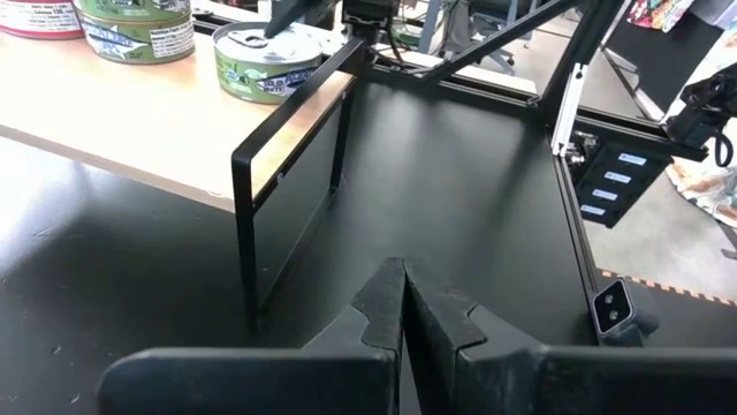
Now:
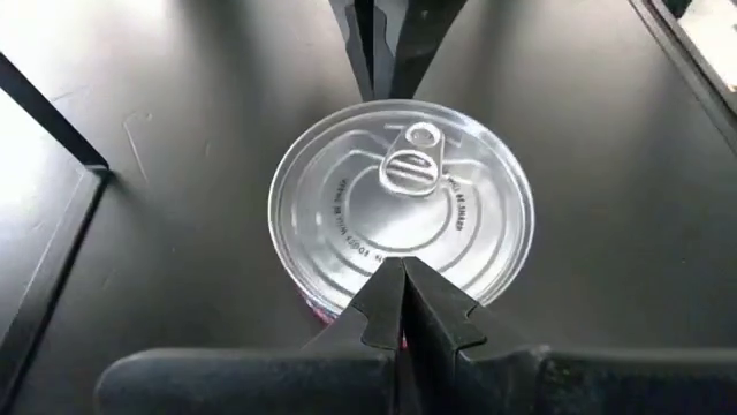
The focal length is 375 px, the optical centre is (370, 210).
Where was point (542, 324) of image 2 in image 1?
[482, 282]
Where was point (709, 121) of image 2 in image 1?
[573, 245]
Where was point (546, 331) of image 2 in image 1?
[483, 284]
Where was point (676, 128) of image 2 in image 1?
[558, 243]
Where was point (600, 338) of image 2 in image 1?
[501, 292]
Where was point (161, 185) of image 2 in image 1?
[355, 201]
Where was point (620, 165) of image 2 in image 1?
[530, 248]
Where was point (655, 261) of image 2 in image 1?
[530, 279]
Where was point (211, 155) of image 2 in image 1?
[374, 196]
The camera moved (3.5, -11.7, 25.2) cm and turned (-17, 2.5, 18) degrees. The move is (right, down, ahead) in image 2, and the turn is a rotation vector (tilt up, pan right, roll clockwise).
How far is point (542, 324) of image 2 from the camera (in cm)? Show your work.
Match in image 1: (482, 282)
Lens distortion: small
With the camera's turn undone = (482, 282) rotated by (17, -2.5, -18) degrees = (464, 136)
Disparity in y = 136 - 324 = -188 px
Pixels from centre = 136 - 210 = -74 px
Depth = (focal length * move down - pixels from centre * move ahead) / disparity = (375 * (-11.7) - (-74) * 25.2) / (-188) = (-4387.5 - (-1864.8)) / (-188) = -2522.7 / (-188) = 13.4 cm
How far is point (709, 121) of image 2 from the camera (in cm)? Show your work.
Match in image 1: (573, 245)
Lens distortion: small
With the camera's turn undone = (573, 245) rotated by (17, -2.5, -18) degrees = (544, 71)
Disparity in x = 544 - 709 = -165 px
Pixels from centre = 544 - 370 = 174 px
Depth = (focal length * move right - pixels from centre * move ahead) / disparity = (375 * 3.5 - 174 * 25.2) / (-165) = (1312.5 - 4384.8) / (-165) = -3072.3 / (-165) = 18.6 cm
